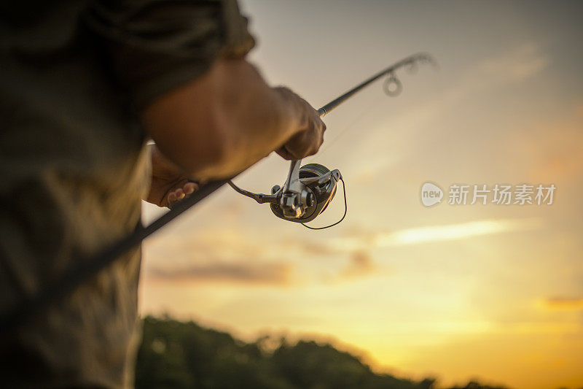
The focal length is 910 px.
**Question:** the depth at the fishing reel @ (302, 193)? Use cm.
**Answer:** 116.1 cm

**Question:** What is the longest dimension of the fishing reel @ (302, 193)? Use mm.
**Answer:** 140 mm

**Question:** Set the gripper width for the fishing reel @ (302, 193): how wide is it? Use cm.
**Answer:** 8.8 cm

